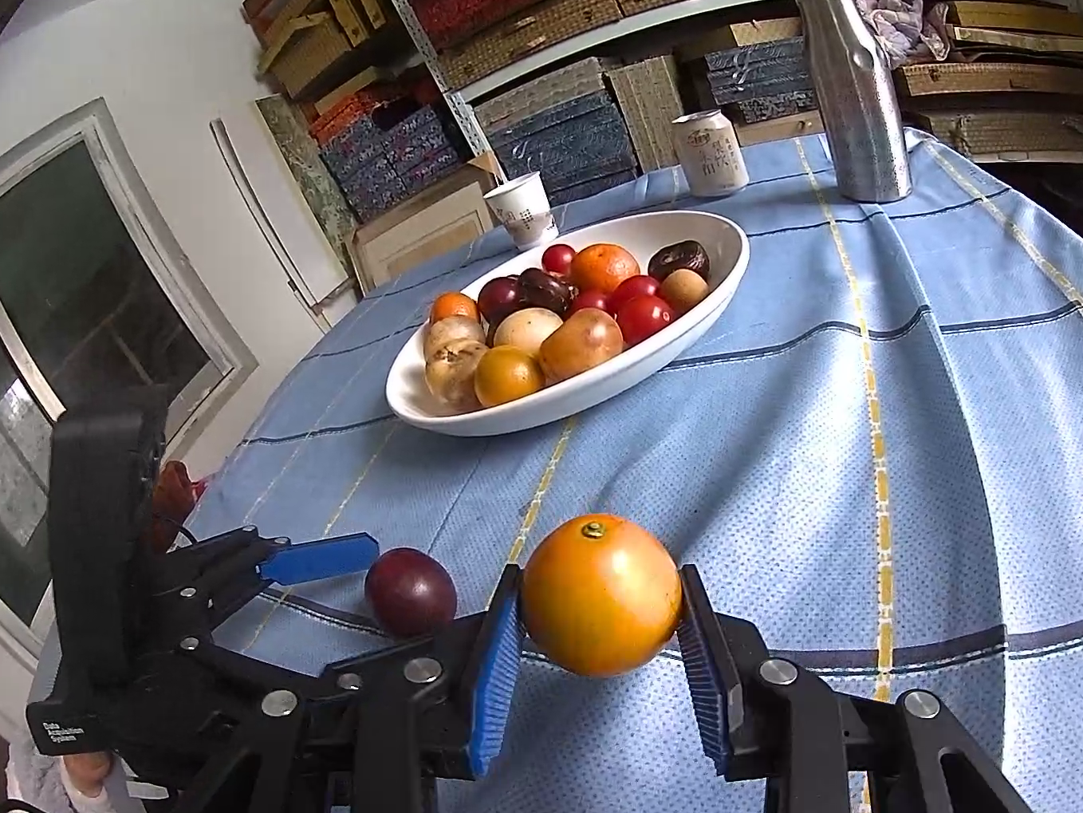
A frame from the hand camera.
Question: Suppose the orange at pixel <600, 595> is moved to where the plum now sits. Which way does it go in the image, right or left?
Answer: left

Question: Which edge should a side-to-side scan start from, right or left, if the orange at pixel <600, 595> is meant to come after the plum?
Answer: left

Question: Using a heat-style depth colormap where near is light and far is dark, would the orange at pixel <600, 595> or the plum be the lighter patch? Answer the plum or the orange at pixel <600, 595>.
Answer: the orange

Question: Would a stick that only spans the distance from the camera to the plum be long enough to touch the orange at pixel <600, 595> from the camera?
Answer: yes

